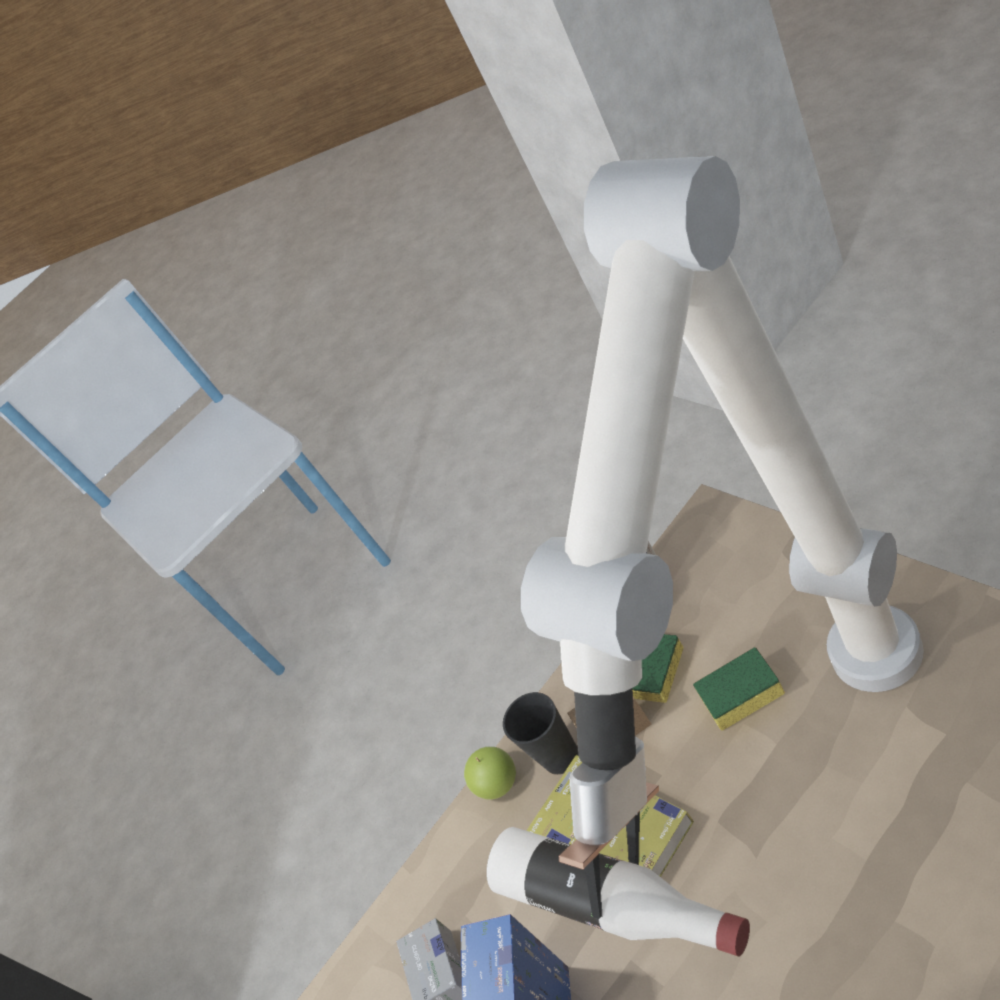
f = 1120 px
The range offset of pixel [386, 477] beyond the sponge at [659, 670] is 1.65 meters.
Pixel [567, 835] has a depth from the camera of 1.38 meters.
In the real scene, the cup at [532, 724] and the bottle at [622, 894] are separated by 0.54 meters, point to point.
Of the cup at [532, 724] and the bottle at [622, 894], the one in front from the camera's view is the bottle.
Pixel [614, 260] sits 0.86 meters from the camera.
The distance between the lens and the box at [431, 963] is 1.33 meters.
The z-distance from the camera to pixel [570, 996] is 1.28 meters.
Seen from the camera, of pixel [810, 7] and pixel [656, 821] the further one is pixel [810, 7].
